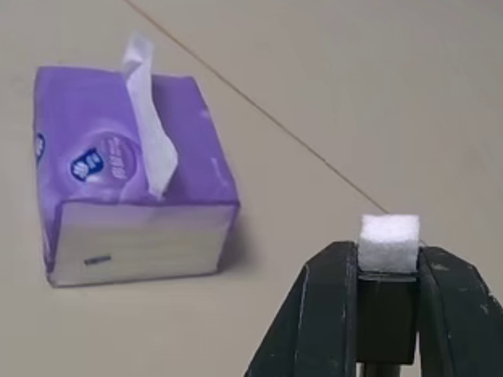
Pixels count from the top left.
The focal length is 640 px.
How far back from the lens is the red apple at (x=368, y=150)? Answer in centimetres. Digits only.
not in view
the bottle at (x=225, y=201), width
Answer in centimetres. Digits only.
not in frame
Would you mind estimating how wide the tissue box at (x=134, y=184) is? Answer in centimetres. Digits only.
10.1
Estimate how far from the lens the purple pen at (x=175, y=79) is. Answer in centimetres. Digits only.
can't see any purple pen
